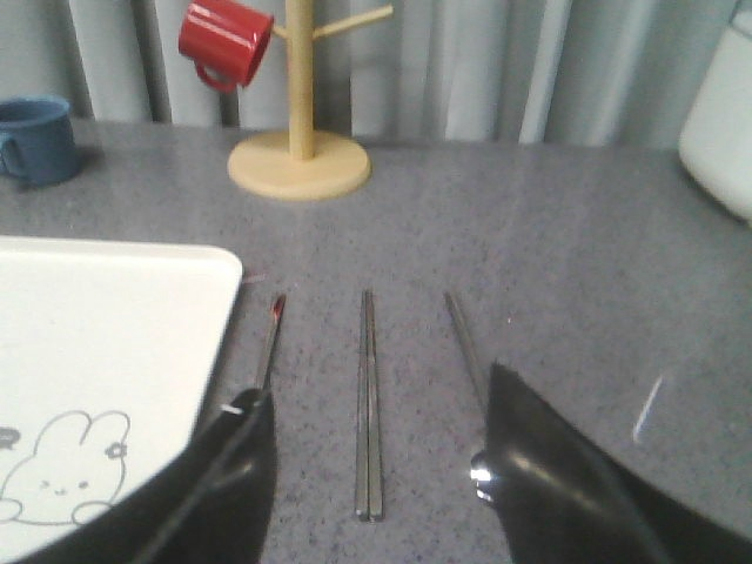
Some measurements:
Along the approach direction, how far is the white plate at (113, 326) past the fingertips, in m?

0.262m

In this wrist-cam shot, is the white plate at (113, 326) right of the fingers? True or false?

false

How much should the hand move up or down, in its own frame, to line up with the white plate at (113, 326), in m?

down: 0.107m

